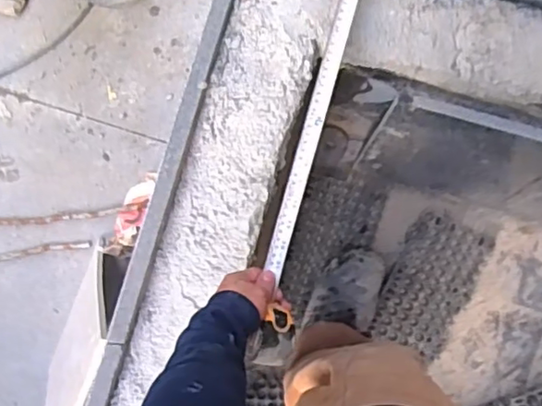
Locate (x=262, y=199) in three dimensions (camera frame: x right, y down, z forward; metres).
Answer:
(-0.015, -0.004, 0.769)

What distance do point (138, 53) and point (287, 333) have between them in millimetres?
663

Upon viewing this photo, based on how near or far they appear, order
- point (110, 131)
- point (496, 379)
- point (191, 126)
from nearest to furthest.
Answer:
1. point (191, 126)
2. point (110, 131)
3. point (496, 379)

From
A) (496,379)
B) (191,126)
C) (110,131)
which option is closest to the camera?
(191,126)

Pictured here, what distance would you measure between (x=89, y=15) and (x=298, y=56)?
54.1cm

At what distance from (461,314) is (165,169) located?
2.533 feet

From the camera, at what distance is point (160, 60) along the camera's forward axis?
1.11m

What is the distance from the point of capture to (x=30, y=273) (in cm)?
110.9

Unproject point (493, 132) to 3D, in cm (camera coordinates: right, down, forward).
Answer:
(31.3, -10.3, 93.6)

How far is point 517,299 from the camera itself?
1.26 metres

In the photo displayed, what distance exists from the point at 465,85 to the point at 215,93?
30.2cm

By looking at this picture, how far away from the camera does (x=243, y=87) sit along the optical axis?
761 millimetres

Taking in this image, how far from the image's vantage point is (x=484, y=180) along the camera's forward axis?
109.4cm

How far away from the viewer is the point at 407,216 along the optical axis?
1.27 meters

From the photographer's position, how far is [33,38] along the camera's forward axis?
3.621 ft

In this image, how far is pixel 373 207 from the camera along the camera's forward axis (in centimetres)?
126.4

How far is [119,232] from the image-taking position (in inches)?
42.17

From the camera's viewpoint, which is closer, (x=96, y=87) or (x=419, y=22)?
(x=419, y=22)

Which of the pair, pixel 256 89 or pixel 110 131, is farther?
pixel 110 131

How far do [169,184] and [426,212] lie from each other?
2.221 feet

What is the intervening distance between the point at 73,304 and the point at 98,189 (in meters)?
0.23

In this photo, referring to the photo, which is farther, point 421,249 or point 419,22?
point 421,249

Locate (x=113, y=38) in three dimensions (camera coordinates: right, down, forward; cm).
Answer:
(-30.3, -31.3, 110.9)
